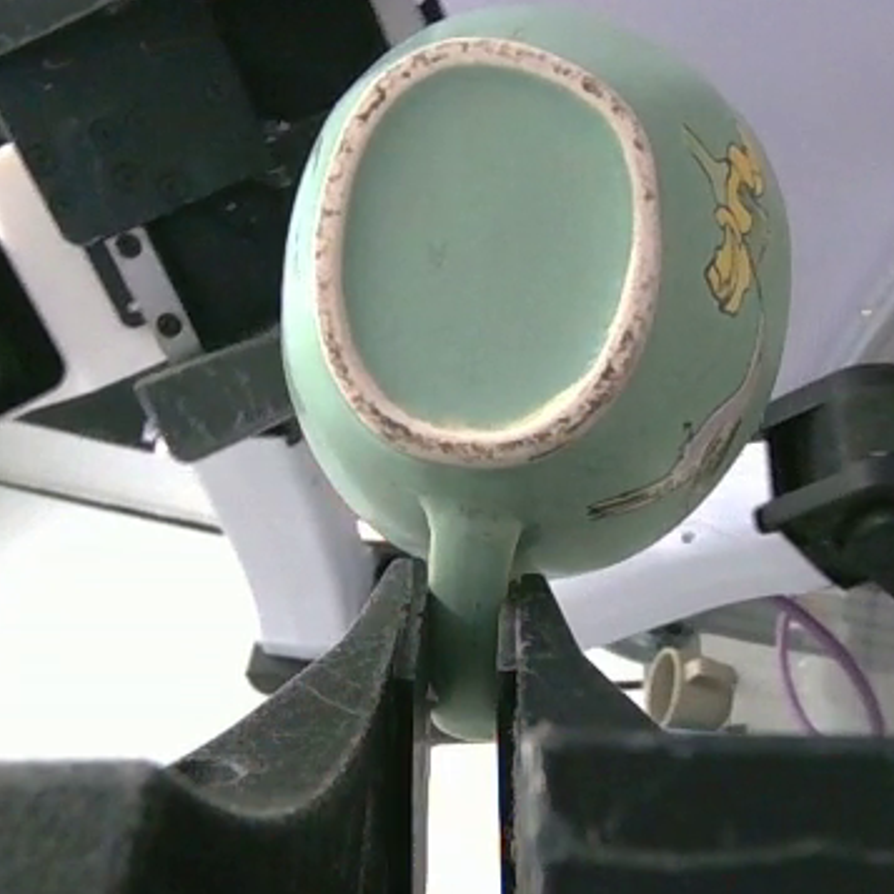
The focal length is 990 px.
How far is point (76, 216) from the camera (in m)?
0.214
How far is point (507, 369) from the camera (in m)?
0.117
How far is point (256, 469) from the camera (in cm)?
36.3
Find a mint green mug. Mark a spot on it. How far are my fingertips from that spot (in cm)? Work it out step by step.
Where the fingertips would meet: at (499, 577), depth: about 14.9 cm
Mint green mug: at (537, 266), depth: about 11.6 cm
Ahead = object depth - fingertip depth = 11.6 - 14.9 = -3.3 cm
Right of the fingertips: about 0.5 cm
Down from the fingertips: about -4.0 cm
Straight-line distance = sqrt(ahead^2 + right^2 + down^2) = sqrt((-3.3)^2 + 0.5^2 + (-4.0)^2) = 5.2 cm
